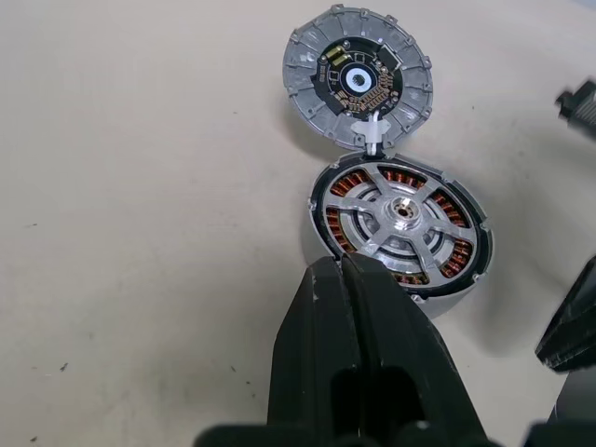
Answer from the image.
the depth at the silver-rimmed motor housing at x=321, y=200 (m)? 0.16 m
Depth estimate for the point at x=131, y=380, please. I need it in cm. 14 cm
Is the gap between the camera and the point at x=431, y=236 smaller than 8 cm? Nope
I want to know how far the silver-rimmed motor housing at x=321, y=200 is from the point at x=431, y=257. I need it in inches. 2 in
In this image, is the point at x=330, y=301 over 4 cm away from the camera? Yep
